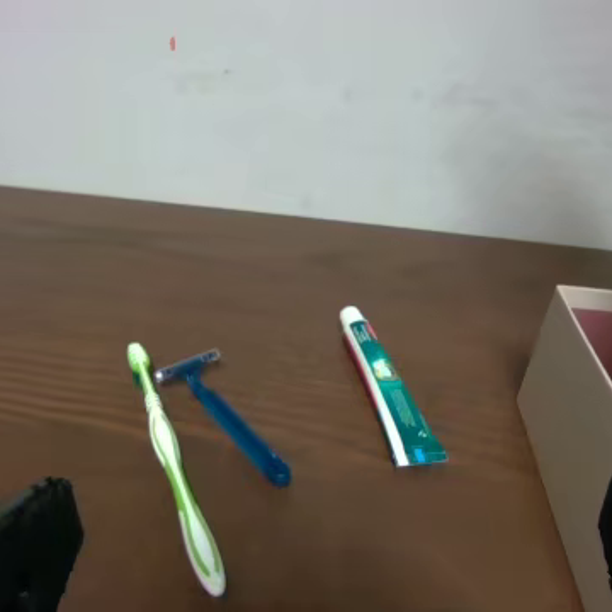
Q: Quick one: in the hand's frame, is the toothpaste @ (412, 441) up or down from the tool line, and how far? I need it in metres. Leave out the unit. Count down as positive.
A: 0.141
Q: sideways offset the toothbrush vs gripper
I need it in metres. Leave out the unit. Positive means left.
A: 0.058
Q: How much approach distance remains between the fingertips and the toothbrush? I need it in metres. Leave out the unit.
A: 0.109
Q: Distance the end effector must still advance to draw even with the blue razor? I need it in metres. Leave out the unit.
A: 0.241
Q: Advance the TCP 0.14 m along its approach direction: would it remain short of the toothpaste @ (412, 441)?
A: Yep.
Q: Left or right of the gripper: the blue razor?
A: left
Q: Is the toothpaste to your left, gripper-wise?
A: Nope.
